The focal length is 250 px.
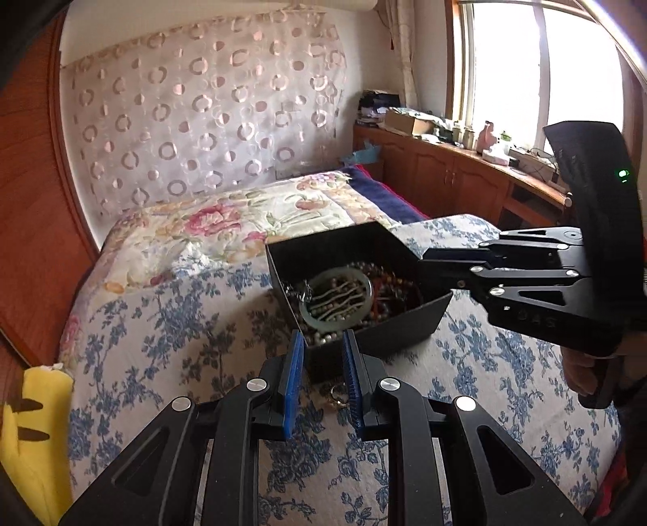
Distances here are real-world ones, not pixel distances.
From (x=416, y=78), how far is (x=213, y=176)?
1.92 metres

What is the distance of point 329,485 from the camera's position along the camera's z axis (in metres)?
0.12

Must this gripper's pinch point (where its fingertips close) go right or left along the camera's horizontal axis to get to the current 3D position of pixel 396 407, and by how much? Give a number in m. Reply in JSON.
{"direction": "right", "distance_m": 0.023}

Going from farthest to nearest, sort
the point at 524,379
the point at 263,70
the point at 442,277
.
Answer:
the point at 263,70 > the point at 524,379 > the point at 442,277

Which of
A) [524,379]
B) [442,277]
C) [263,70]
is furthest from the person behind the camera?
[263,70]

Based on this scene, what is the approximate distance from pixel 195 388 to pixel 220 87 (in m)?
2.01

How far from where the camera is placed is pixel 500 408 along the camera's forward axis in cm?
15.2

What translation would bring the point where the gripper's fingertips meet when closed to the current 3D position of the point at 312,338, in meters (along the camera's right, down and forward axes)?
(-0.008, 0.019, 0.078)

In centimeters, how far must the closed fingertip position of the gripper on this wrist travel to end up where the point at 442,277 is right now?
8.6

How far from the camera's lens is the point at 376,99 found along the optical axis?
5.508ft

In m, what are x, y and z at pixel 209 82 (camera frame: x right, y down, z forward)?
(-0.840, -1.423, 1.278)

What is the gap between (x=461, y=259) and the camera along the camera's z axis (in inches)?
6.09

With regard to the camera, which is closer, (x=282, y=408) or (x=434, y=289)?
(x=282, y=408)

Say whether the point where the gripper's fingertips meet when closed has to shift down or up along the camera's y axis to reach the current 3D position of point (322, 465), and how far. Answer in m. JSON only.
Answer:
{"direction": "down", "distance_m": 0.098}

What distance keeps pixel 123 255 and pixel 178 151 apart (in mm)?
1189

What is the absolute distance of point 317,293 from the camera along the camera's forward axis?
248 millimetres

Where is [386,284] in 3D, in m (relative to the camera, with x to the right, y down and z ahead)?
(0.060, 0.009, 0.230)

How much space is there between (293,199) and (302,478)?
1.15 m

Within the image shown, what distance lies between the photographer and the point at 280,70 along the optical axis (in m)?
1.43

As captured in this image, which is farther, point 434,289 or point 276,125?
point 276,125

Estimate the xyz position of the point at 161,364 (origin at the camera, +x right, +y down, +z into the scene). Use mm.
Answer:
(-156, 86, 192)

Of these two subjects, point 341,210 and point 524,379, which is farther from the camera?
point 341,210

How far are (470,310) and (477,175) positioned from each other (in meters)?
1.28

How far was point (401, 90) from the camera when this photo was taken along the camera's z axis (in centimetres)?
161.1

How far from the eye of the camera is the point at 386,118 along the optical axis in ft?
5.36

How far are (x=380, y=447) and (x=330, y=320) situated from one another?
0.378 feet

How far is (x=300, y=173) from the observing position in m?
2.05
